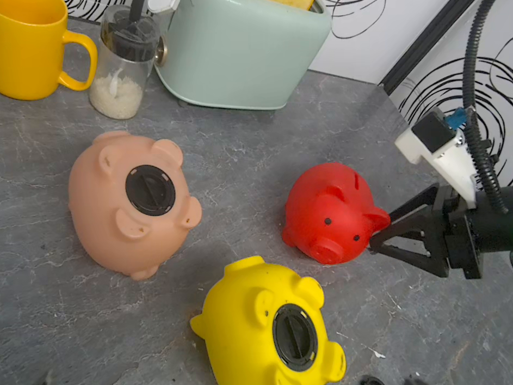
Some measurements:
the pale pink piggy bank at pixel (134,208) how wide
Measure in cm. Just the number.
10.8
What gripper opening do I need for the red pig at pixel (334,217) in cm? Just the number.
10.6
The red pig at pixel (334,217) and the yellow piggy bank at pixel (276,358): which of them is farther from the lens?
red pig
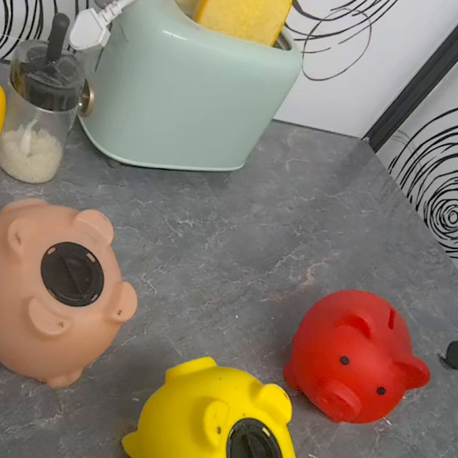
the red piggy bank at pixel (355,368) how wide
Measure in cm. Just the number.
10.5
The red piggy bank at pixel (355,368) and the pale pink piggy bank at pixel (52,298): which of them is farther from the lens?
red piggy bank
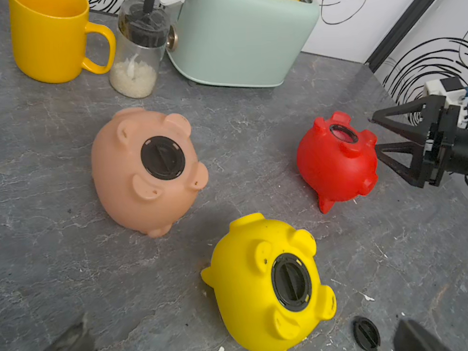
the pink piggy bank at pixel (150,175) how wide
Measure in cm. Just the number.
10.9
